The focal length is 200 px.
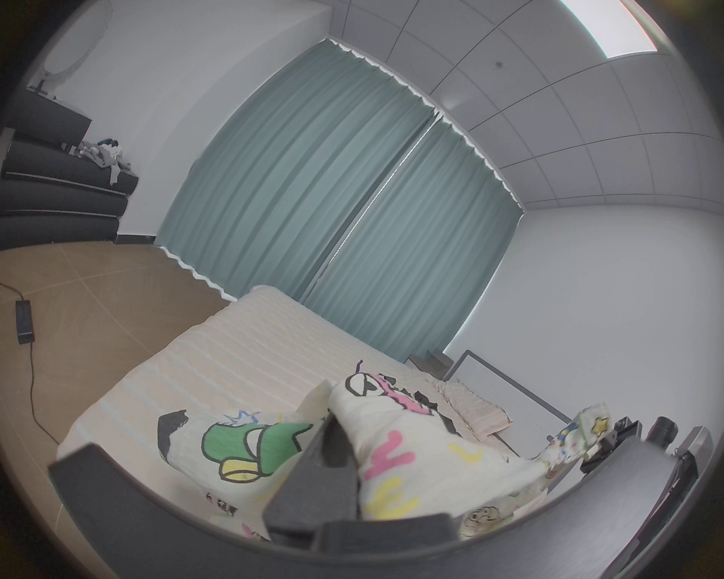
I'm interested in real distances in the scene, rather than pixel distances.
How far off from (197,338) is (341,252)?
138.6 centimetres

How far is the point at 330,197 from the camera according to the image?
1.620 m

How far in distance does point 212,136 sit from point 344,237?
1.591 metres

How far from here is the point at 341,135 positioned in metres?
1.510

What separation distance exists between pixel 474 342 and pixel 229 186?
9.406 ft

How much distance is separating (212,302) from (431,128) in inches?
107.91

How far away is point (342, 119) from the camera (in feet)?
4.842

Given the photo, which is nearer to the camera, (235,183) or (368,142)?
(235,183)

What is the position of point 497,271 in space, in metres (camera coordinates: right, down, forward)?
(1.690, -0.220, 2.132)

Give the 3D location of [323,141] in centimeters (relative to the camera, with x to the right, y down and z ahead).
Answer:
(-34.5, -133.7, 149.4)

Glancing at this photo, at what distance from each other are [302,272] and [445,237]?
4.854ft

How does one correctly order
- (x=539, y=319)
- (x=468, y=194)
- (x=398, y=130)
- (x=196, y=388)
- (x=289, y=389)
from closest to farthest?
(x=196, y=388)
(x=289, y=389)
(x=539, y=319)
(x=398, y=130)
(x=468, y=194)

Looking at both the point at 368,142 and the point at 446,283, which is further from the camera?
the point at 446,283

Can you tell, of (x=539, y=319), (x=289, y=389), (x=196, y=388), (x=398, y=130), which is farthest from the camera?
(x=398, y=130)

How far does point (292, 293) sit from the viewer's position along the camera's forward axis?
1.720 metres

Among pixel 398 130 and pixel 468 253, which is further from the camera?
pixel 468 253

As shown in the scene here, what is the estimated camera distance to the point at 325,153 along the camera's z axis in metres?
1.525

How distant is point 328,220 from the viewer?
1.659 metres

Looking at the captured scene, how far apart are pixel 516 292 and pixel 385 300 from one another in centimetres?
143.1

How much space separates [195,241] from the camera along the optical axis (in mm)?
1443

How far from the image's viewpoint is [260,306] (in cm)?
97.0

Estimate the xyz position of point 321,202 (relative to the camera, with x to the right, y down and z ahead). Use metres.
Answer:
(-0.355, -0.762, 1.615)

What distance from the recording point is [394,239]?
5.962 feet
